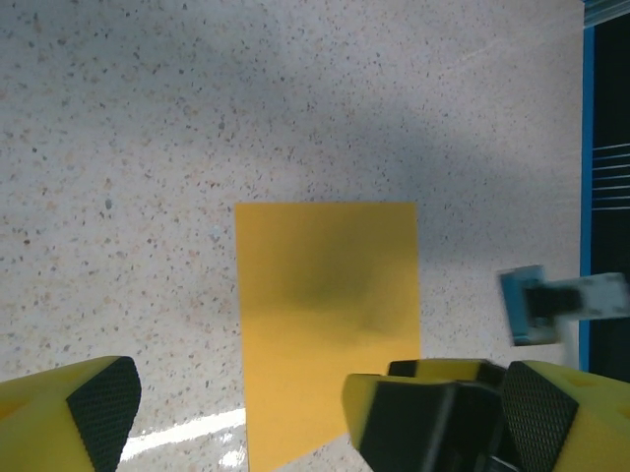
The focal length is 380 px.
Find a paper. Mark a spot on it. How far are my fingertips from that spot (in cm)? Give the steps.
Where the fingertips would meet: at (320, 376), depth ≈ 9.3 cm
Paper: at (329, 284), depth ≈ 30.4 cm
Ahead = object depth - fingertip depth = 30.4 - 9.3 = 21.1 cm
Right of the fingertips ≈ 1.0 cm
Down from the fingertips ≈ 0.5 cm
Straight-line distance = sqrt(ahead^2 + right^2 + down^2) = sqrt(21.1^2 + 1.0^2 + 0.5^2) = 21.1 cm
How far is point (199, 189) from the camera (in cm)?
24.0
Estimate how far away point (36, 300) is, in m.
0.189
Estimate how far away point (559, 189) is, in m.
0.589
